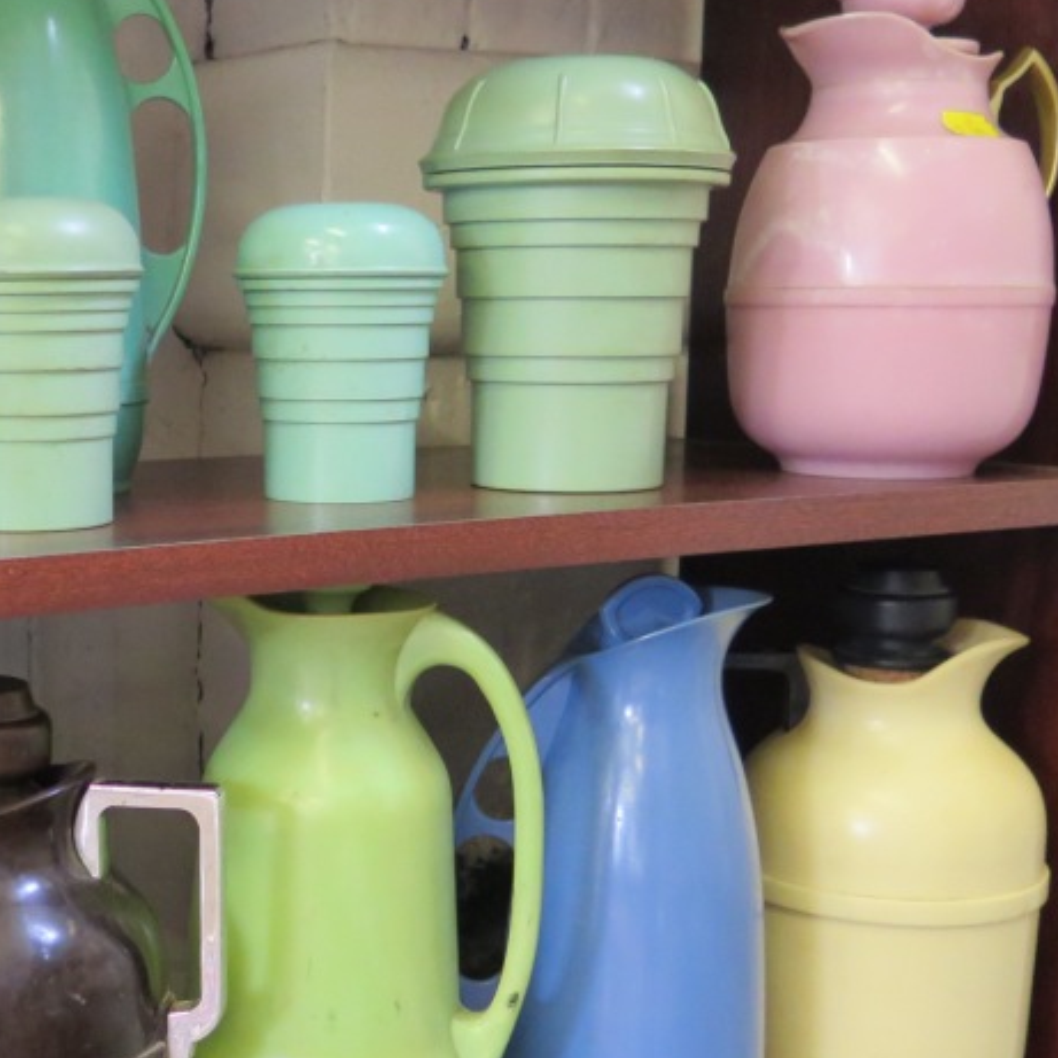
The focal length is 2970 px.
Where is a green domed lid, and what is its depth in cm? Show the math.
Position in the image: (579, 118)
Opposite edges: (439, 125), (717, 113)
Span in pixels = √((717 - 439)² + (125 - 113)²) = 278 px
Physical span ≈ 11.8 cm
Distance = focal length · physical span / span in pixels = 2970 · 11.8 / 278 = 126.1 cm
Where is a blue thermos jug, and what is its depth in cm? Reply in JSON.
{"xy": [639, 932], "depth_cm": 133.0}
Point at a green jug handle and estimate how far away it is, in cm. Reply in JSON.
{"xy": [170, 83], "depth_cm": 131.2}
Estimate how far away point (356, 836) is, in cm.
126.2
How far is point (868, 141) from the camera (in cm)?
136.0
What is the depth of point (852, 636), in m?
1.43
